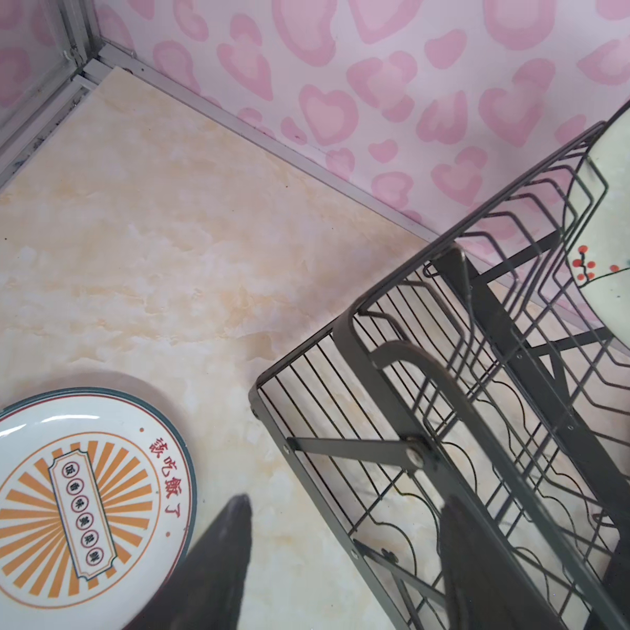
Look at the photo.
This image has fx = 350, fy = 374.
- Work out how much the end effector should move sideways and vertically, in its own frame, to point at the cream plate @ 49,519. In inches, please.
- left 8.6 in and down 6.2 in
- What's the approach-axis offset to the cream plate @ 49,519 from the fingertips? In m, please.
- 0.107 m
